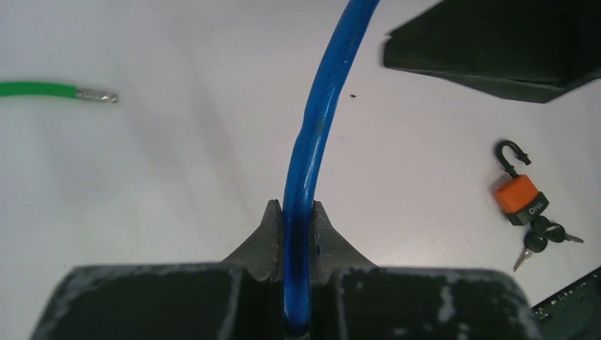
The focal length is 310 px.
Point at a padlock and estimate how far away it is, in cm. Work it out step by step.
Position in the image: (522, 201)
Edge pixels: (496, 144), (531, 220)
Apparent span = sqrt((531 - 496)^2 + (220 - 144)^2) = 84 px
Physical span: about 9.1 cm
Distance = focal length * physical span / apparent span = 310 * 9.1 / 84 = 33.6 cm
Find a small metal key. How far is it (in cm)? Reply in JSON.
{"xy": [535, 242], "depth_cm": 34.0}
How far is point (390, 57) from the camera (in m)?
0.135
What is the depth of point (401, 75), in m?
0.340
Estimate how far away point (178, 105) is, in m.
0.295
